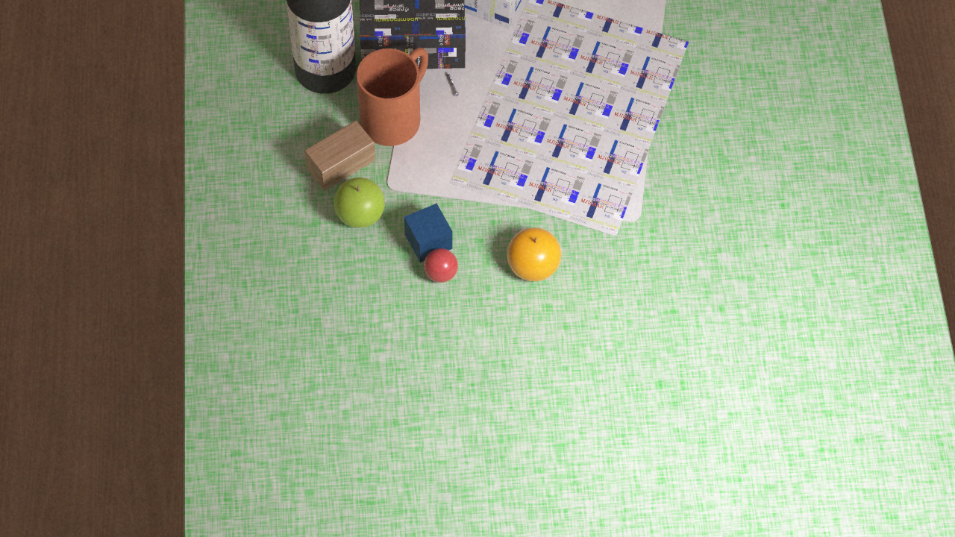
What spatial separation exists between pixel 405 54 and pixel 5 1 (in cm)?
123.4

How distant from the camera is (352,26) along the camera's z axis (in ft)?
7.60

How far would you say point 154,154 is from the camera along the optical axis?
10.310 feet

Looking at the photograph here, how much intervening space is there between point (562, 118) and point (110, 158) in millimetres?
1037

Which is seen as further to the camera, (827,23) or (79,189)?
(79,189)

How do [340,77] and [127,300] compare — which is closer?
[340,77]

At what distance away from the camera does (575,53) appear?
2417 mm

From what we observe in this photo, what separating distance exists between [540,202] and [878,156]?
1.370ft

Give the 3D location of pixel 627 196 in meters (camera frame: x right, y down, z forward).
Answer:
(0.180, -0.086, 2.320)

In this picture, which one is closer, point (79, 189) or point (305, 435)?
point (305, 435)

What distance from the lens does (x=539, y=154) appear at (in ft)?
7.70

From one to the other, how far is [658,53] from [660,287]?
0.33 metres

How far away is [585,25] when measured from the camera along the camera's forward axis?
95.93 inches

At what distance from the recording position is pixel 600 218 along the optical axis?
230.5cm

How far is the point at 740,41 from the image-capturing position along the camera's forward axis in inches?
95.74

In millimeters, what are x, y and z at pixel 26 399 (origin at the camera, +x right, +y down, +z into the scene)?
(-682, 198, 2934)

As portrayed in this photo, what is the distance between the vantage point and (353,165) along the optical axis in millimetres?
2315
